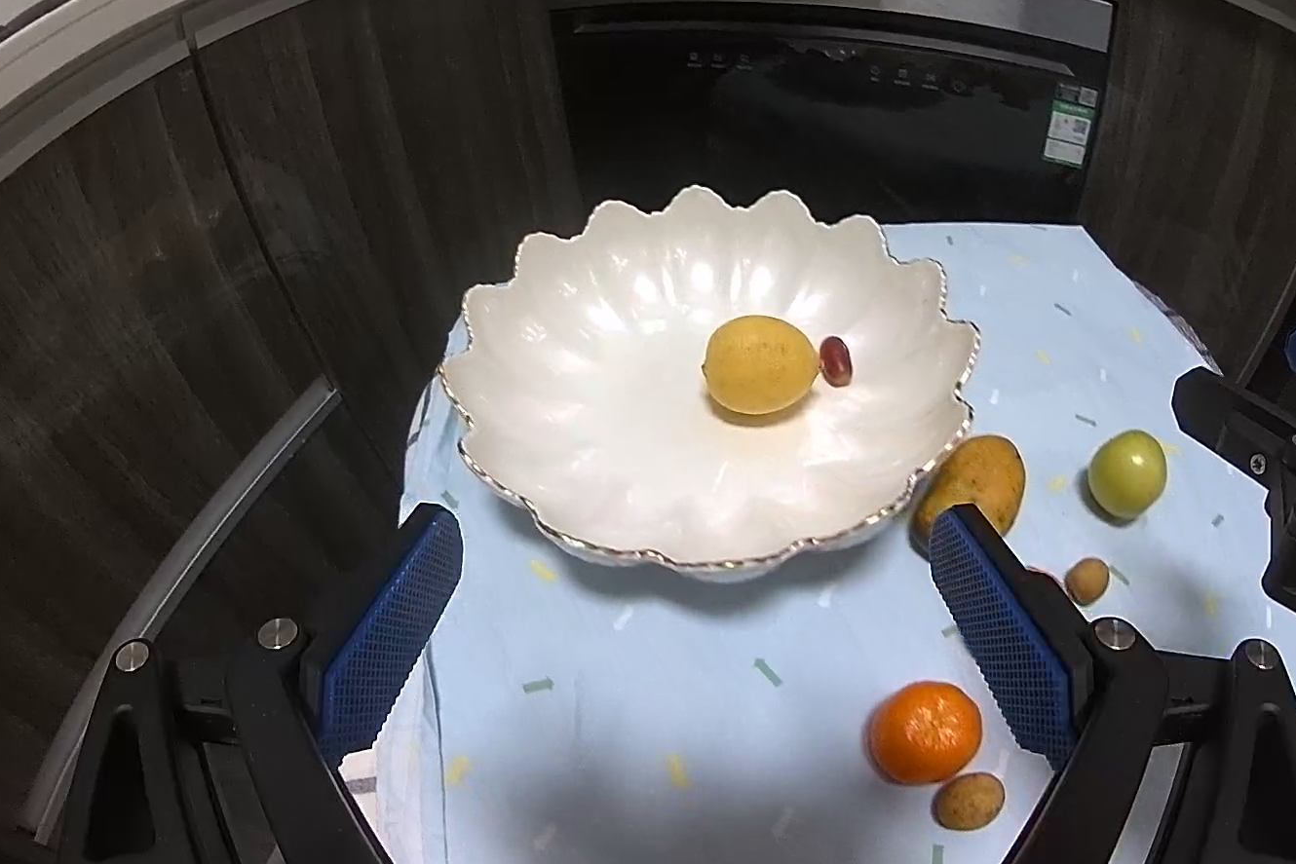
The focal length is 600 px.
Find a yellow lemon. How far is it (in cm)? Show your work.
Position in the image: (759, 364)
Opposite edges: (703, 365), (819, 365)
Span in pixels = 819 − 703 = 116 px
True span ≈ 6.4 cm
Distance = focal length × true span ÷ span in pixels = 600 × 6.4 ÷ 116 = 33.1 cm
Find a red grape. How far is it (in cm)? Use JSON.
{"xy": [835, 359], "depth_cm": 35.1}
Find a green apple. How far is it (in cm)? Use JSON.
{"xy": [1127, 474], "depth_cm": 24.7}
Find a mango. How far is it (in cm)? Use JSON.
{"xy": [976, 481], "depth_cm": 26.5}
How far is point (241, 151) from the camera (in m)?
0.339
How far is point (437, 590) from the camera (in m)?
0.093
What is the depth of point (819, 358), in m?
0.335
